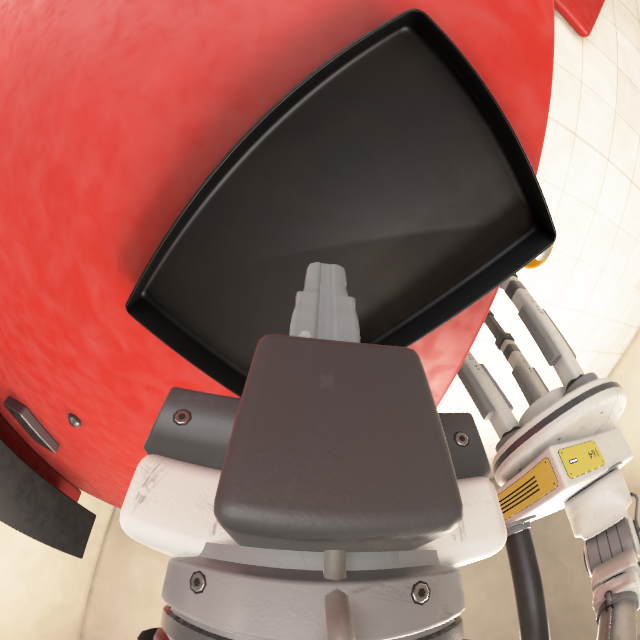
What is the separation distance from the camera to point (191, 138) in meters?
0.177

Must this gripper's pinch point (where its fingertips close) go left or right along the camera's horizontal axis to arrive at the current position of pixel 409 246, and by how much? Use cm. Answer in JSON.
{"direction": "right", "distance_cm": 7.4}

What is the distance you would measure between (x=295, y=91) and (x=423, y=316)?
0.719 feet

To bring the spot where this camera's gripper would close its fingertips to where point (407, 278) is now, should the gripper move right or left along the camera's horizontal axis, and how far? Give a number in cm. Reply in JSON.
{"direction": "right", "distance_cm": 7.7}

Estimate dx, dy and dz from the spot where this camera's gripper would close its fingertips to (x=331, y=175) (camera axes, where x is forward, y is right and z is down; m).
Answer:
(0.028, 0.006, -0.085)

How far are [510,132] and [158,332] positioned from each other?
0.360 m

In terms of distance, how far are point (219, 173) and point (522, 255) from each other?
0.860 feet

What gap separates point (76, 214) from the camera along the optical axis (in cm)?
20.6

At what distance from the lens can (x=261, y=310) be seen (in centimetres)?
26.9

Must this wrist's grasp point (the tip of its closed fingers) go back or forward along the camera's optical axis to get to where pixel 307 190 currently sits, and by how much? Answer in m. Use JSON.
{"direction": "forward", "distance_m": 0.036}

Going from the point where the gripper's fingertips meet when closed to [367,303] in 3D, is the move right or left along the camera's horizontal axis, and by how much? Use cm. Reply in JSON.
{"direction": "right", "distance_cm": 4.2}

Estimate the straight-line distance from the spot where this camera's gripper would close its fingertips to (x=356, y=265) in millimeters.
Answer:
80

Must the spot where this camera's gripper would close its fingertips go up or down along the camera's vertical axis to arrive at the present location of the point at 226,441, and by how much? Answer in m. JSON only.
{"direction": "down", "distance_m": 0.052}

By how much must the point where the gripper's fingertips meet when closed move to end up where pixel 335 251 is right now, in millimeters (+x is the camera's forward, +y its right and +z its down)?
(65, 10, -32)

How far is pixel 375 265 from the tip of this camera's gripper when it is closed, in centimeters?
8.7

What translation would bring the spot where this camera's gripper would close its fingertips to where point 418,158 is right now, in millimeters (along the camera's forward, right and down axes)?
(16, 73, -99)

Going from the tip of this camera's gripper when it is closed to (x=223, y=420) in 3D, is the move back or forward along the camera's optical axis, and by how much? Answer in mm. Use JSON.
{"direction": "back", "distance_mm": 109}

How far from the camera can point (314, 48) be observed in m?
0.137

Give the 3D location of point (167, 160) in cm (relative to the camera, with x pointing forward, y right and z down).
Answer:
(18.6, -13.0, -13.6)

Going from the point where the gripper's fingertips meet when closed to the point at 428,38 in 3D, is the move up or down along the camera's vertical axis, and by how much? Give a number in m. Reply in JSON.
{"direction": "up", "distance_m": 0.176}
